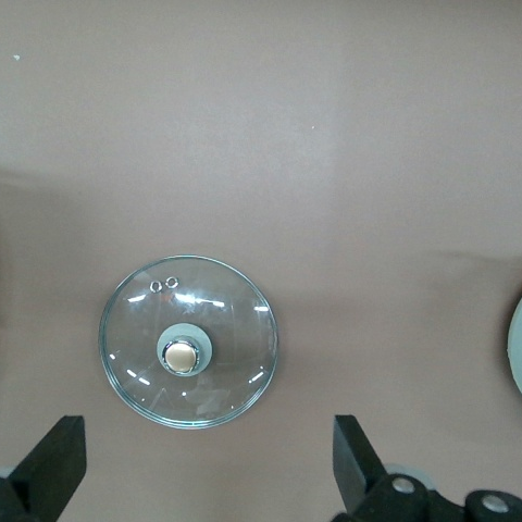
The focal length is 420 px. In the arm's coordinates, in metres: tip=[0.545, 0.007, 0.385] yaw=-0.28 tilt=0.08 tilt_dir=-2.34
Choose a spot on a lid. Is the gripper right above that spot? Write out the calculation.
Lid: pixel (188, 332)
Spot straight below the gripper: (240, 265)
Offset right in the image ≈ -0.066 m
Offset up in the image ≈ -0.078 m
Image right, in the arm's axes = (cos(yaw), sin(yaw)) = (cos(-0.28), sin(-0.28)) = (0.961, -0.276)
Image up, in the arm's axes = (-sin(yaw), cos(yaw)) = (0.276, 0.961)
Move = offset right × image right + offset up × image up = -0.066 × (0.961, -0.276) + (-0.078) × (0.276, 0.961) = (-0.085, -0.057) m
Goal = tip + move = (0.545, 0.007) + (-0.085, -0.057) = (0.460, -0.050) m
Distance to move = √((-0.085)² + (-0.057)²) = 0.102 m
Lined up (within 0.02 m)? 0.102 ≥ 0.02, so no
